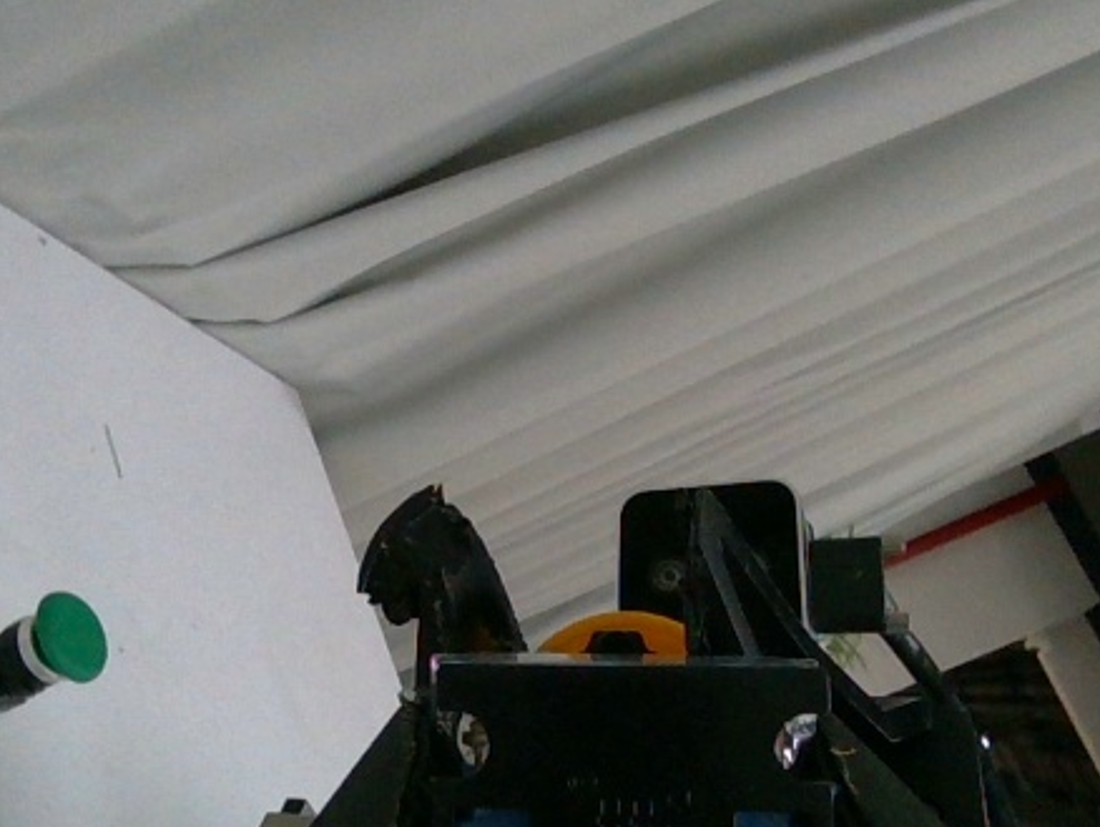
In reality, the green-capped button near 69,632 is 4 centimetres wide.
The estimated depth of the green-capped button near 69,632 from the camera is 39 centimetres.
